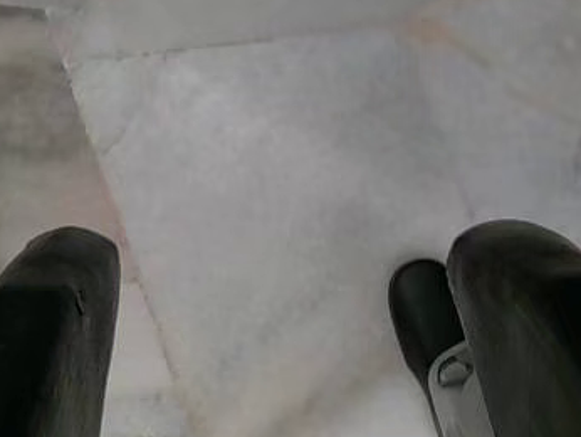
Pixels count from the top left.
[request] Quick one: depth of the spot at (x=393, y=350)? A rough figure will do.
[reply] ~64 centimeters
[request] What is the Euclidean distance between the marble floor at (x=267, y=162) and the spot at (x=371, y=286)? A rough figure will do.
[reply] ~15 centimeters
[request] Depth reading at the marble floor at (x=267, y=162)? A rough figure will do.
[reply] ~65 centimeters
